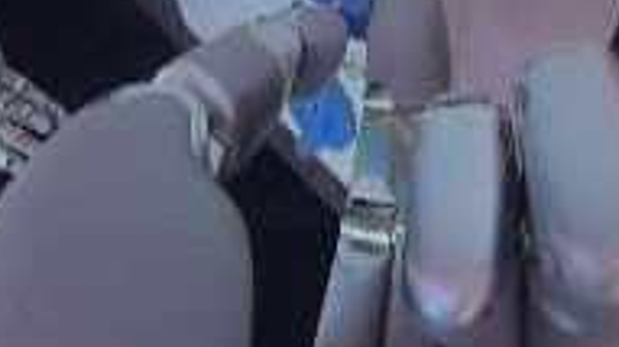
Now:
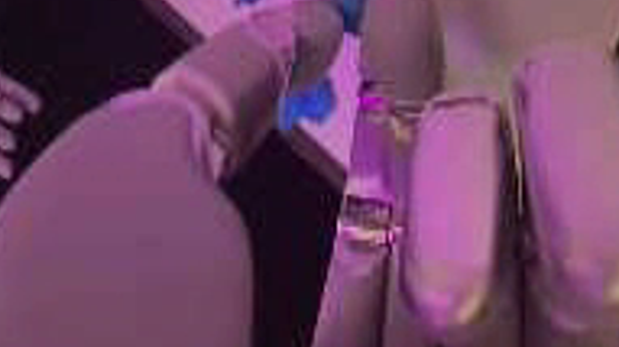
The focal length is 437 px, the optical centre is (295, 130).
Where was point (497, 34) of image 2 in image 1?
[503, 62]
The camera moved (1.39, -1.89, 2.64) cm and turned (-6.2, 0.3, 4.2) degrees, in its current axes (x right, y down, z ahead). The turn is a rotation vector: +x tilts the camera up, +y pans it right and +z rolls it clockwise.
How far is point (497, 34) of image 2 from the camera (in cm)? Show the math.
Same point in image 1: (503, 62)
Lens distortion: too large to triangulate
Depth ≈ 12.2 cm
